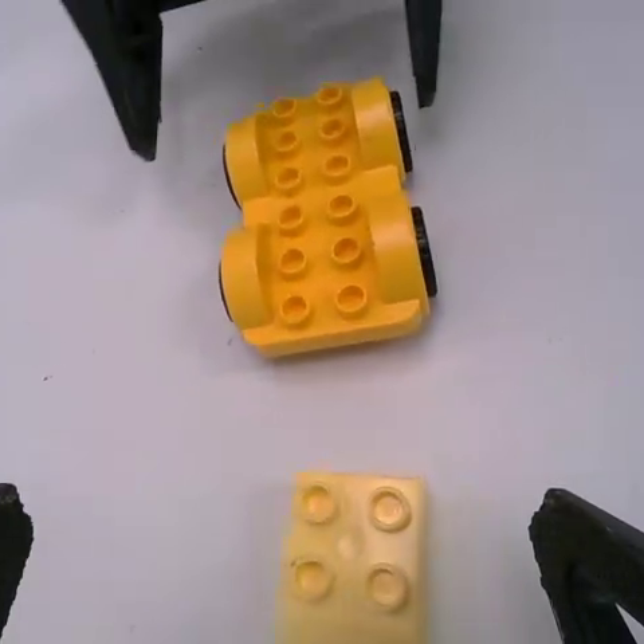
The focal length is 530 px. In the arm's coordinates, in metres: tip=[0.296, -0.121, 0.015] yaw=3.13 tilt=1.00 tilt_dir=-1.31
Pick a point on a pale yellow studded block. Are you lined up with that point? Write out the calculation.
Pale yellow studded block: pixel (352, 578)
Going straight down, the gripper lands at: (332, 534)
Gap right in the image ≈ 0.004 m
Gap up in the image ≈ -0.009 m
Image right, in the arm's axes = (cos(yaw), sin(yaw)) = (cos(3.13), sin(3.13)) = (-1.000, 0.012)
Image up, in the arm's axes = (-sin(yaw), cos(yaw)) = (-0.012, -1.000)
Move = gap right · image right + gap up · image up = 0.004 · (-1.000, 0.012) + (-0.009) · (-0.012, -1.000) = (-0.004, 0.009) m
Target = tip + move = (0.296, -0.121) + (-0.004, 0.009) = (0.292, -0.112) m
Distance to move = √((-0.004)² + 0.009²) = 0.010 m
Lined up (within 0.02 m)? 0.010 < 0.02, so yes
